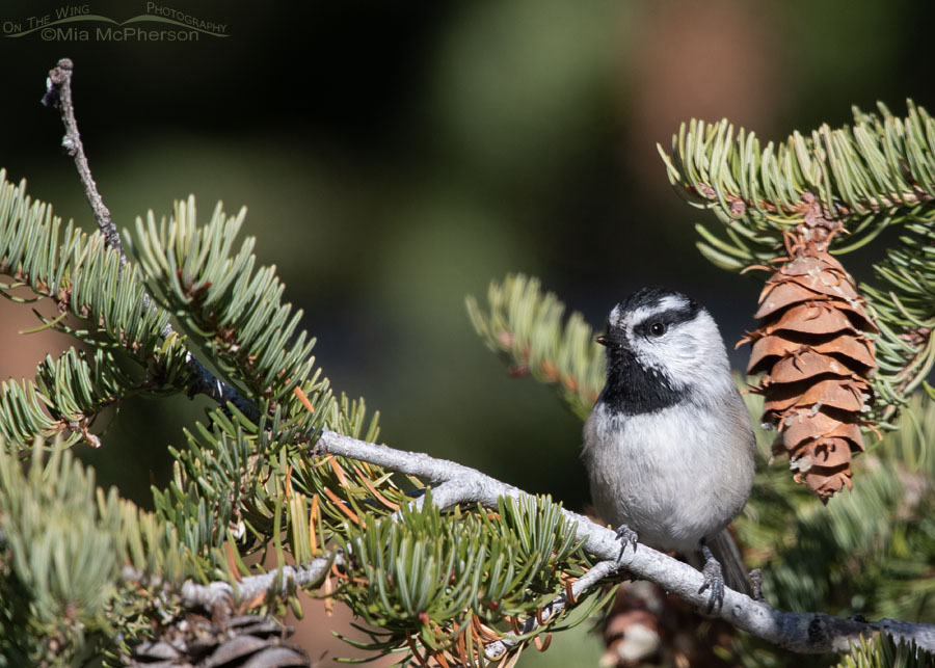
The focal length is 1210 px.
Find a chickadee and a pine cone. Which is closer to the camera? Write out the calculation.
Chickadee: pixel (671, 434), depth ≈ 36.0 cm
Pine cone: pixel (813, 366), depth ≈ 27.4 cm
Depths: 27.4 < 36.0
Closer: pine cone
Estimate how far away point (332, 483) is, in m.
0.259
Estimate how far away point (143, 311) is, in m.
0.242
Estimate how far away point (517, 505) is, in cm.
24.3
